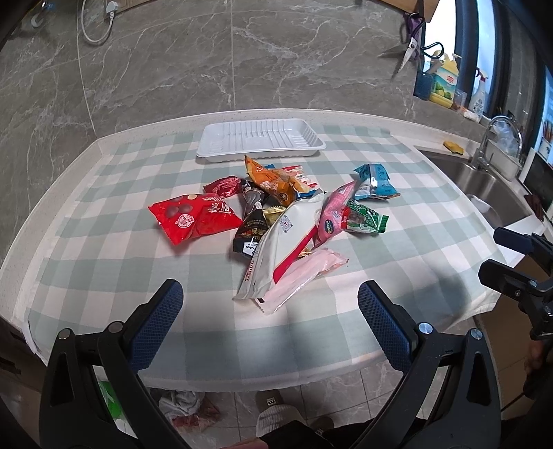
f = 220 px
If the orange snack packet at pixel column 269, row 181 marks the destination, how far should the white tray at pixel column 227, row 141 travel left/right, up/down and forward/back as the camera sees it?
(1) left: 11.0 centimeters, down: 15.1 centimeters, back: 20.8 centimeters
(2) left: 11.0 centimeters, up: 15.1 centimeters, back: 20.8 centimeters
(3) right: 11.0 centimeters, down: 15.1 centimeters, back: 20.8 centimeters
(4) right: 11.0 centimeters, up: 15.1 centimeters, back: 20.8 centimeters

3

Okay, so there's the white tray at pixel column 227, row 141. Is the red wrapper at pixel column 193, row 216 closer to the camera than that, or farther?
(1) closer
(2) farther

1

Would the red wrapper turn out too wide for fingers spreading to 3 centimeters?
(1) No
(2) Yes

2

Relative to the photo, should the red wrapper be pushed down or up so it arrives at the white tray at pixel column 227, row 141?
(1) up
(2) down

1

